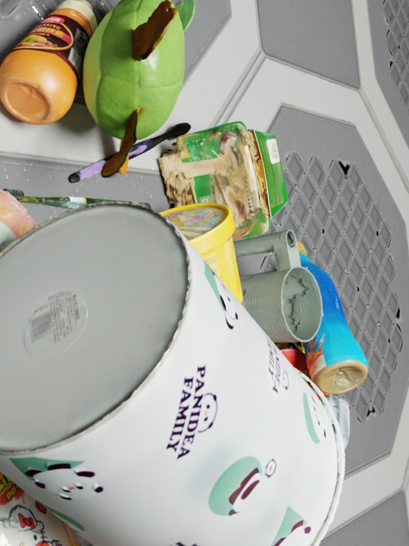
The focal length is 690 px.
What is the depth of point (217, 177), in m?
0.712
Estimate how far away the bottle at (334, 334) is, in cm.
84.3
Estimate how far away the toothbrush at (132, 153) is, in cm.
72.2
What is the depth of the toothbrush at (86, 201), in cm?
65.5
